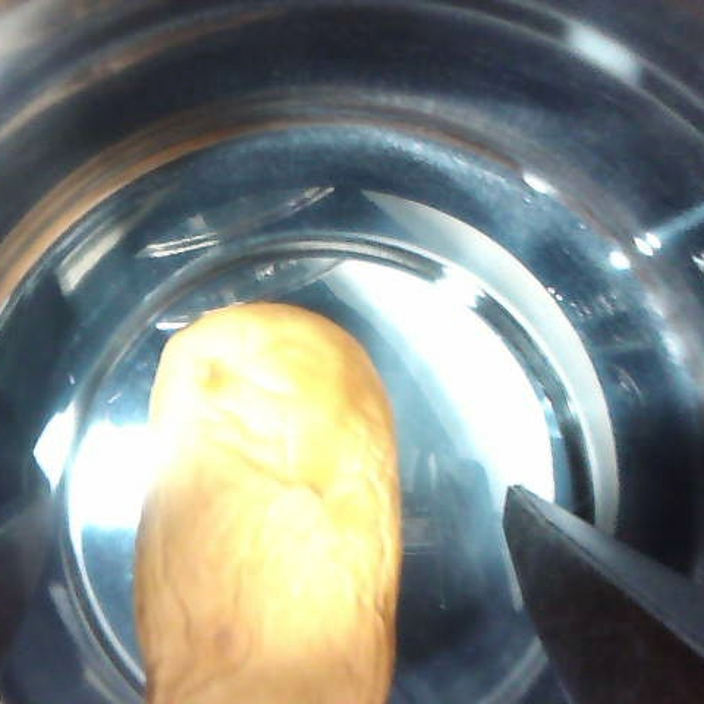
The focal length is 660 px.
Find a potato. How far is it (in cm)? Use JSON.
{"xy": [269, 539], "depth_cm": 10.7}
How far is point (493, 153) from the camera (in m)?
0.14
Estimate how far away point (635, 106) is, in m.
0.12
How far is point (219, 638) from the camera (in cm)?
10.7
